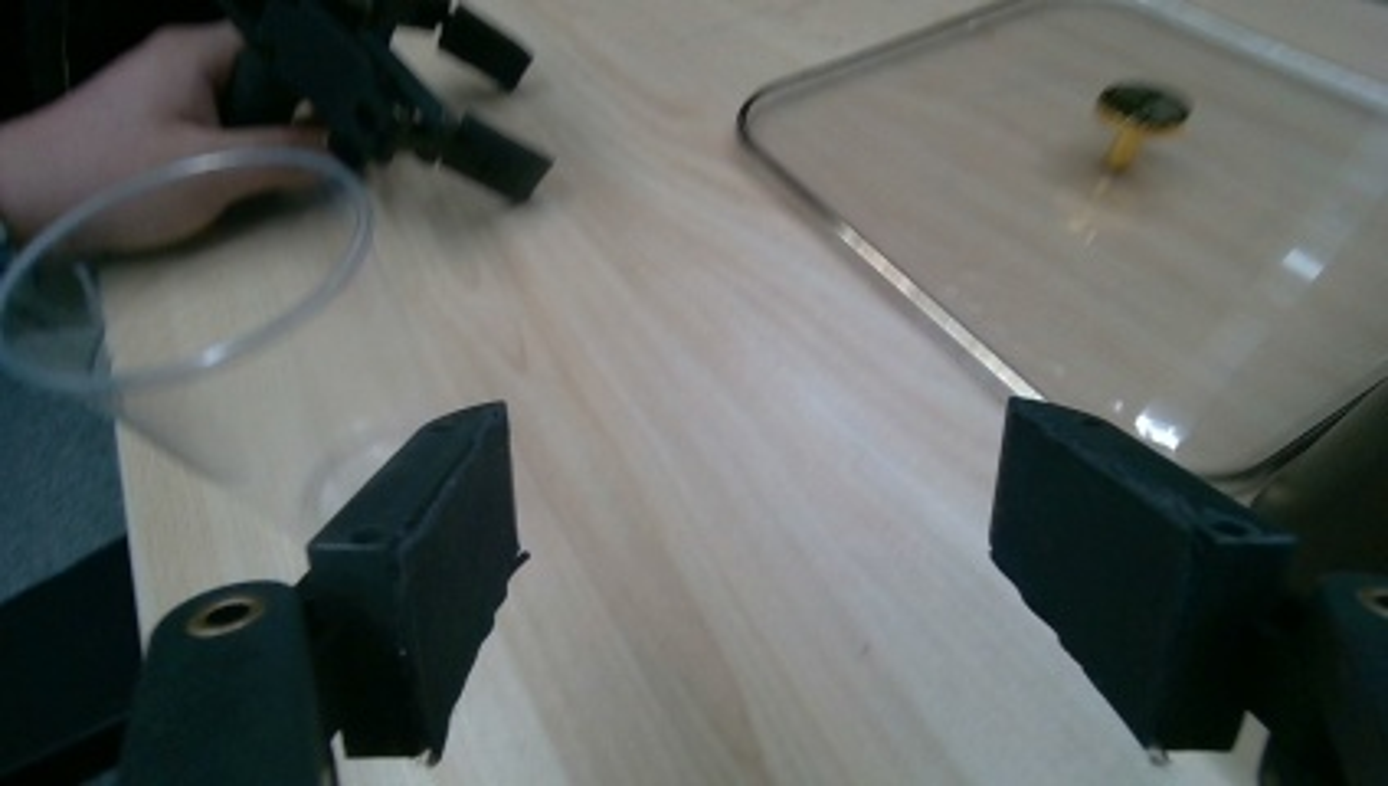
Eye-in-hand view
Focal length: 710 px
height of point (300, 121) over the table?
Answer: Measured up from the table, point (300, 121) is at 3.3 cm.
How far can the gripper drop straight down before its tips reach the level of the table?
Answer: The tool tip's height over the table is 8.8 cm.
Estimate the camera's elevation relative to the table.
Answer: The lens's height over the table is 18.0 cm.
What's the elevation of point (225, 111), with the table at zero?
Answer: Measured up from the table, point (225, 111) is at 4.1 cm.
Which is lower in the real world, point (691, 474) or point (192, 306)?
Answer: The one that's lower is point (691, 474).
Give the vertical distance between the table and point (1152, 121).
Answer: Relative to the table, the height of point (1152, 121) is 2.8 cm.
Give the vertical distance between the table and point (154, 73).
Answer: Relative to the table, the height of point (154, 73) is 5.9 cm.
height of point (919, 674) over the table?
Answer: Measured up from the table, point (919, 674) is at 0.0 cm.
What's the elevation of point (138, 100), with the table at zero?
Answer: Measured up from the table, point (138, 100) is at 5.5 cm.
